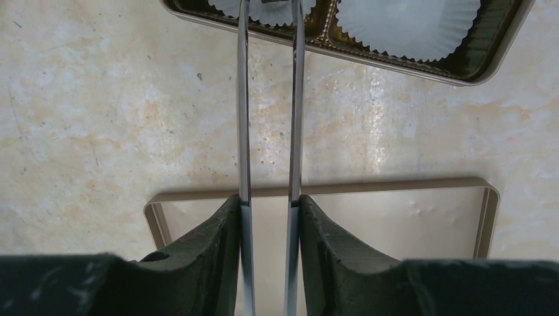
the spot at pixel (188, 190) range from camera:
28.1 centimeters
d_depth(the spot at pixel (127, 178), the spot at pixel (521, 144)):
5.4 centimeters
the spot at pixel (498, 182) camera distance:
24.4 centimeters
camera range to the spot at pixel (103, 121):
26.1 centimeters
